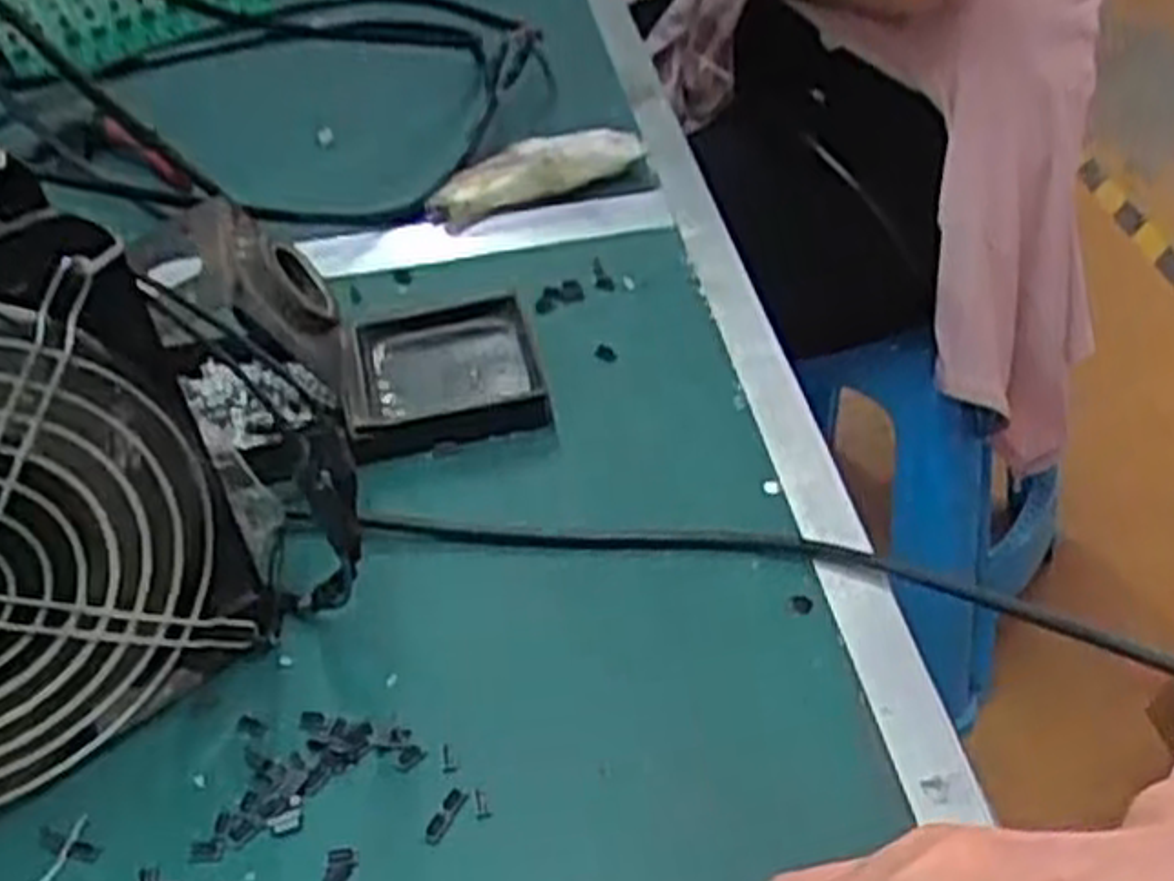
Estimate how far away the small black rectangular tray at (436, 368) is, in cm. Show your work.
Endpoints: (345, 396), (537, 358)
Actual size: about 7.2 cm
Size in the image = sqrt((537 - 345)^2 + (396 - 358)^2) = 196 px
Focal length: about 1300 px
Distance from the camera = focal length * actual size / size in the image = 1300 * 7.2 / 196 = 47.8 cm
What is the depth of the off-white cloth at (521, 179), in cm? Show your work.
Endpoints: (427, 209), (639, 138)
Actual size: about 9.8 cm
Size in the image = sqrt((639 - 427)^2 + (209 - 138)^2) = 224 px
Distance from the camera = focal length * actual size / size in the image = 1300 * 9.8 / 224 = 56.9 cm
